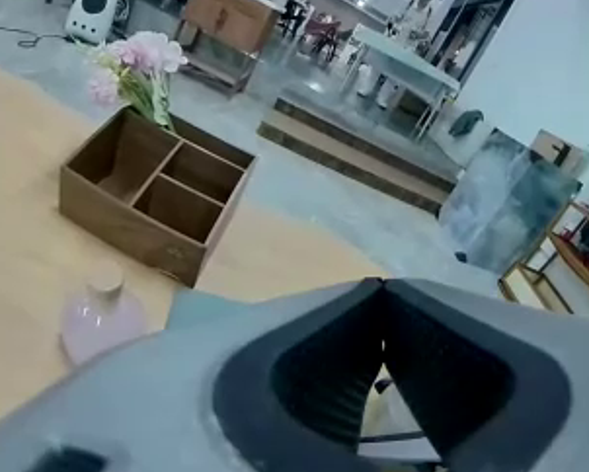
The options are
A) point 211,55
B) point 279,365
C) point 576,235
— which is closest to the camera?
point 279,365

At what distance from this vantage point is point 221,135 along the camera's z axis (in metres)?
1.676

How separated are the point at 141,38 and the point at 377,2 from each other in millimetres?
4220

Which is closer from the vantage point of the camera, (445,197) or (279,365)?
(279,365)

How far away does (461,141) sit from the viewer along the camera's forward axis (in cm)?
258.4

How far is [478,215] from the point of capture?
5.274ft

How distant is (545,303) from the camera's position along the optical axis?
128.5 cm

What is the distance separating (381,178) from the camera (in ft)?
6.434

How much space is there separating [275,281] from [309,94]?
2.323 meters

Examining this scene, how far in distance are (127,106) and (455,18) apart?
466.2 centimetres

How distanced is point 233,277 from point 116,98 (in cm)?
28.9

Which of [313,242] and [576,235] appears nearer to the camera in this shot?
[313,242]

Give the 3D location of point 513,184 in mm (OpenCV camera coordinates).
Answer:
(1219, -220, 1350)

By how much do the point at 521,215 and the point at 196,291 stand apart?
1801 millimetres

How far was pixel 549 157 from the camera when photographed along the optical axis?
1.501m

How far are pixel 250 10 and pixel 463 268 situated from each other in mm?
2194

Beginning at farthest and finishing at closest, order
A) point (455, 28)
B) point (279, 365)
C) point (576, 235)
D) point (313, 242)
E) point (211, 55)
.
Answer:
point (455, 28) → point (211, 55) → point (576, 235) → point (313, 242) → point (279, 365)

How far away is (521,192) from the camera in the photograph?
4.447 ft

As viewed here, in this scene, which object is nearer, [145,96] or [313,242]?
[145,96]

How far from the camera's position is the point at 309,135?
6.574 feet

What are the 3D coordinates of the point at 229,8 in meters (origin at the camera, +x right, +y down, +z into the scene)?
(-0.545, -1.474, 1.650)

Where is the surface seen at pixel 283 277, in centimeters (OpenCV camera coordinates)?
(-1.6, 6.2, 46.0)

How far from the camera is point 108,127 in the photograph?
361 mm
